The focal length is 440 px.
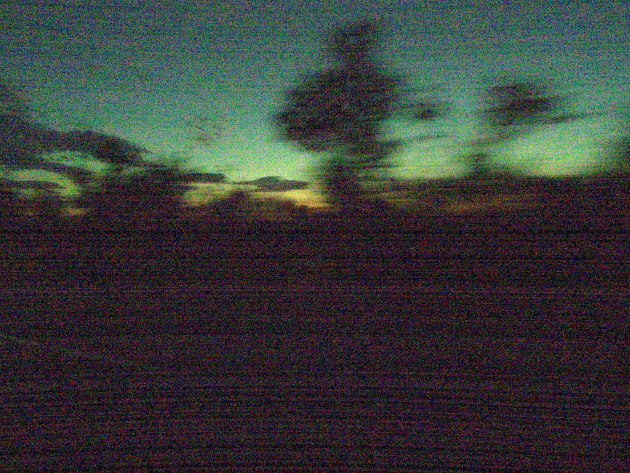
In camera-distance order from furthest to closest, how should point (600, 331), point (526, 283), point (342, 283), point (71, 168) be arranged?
1. point (71, 168)
2. point (342, 283)
3. point (526, 283)
4. point (600, 331)

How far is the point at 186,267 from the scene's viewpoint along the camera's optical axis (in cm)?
1612

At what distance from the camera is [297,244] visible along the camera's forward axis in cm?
1882

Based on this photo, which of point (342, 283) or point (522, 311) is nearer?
point (522, 311)

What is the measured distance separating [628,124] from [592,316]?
8363 mm

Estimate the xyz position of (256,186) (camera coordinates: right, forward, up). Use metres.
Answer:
(-2.88, 20.99, 2.33)

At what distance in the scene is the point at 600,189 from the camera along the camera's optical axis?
46.6ft

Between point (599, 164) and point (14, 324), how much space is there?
54.2 ft

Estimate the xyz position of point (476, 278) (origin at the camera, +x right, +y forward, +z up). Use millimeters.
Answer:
(3955, 11176, -996)

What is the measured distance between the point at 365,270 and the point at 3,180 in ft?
96.1

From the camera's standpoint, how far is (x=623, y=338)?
7.32 m

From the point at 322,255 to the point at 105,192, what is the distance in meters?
13.6

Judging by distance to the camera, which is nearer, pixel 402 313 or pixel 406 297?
pixel 402 313

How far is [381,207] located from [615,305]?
8.82 metres

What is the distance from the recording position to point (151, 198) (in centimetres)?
2185

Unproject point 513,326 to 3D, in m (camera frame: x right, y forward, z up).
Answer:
(3.48, 8.07, -1.52)

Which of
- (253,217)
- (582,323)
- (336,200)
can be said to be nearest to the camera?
(582,323)

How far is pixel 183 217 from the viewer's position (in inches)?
870

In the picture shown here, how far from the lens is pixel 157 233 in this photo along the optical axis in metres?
22.2

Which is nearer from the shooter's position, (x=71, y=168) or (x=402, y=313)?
(x=402, y=313)

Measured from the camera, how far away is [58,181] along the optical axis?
98.0ft

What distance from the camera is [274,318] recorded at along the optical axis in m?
8.48

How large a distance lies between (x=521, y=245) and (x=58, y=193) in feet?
88.3
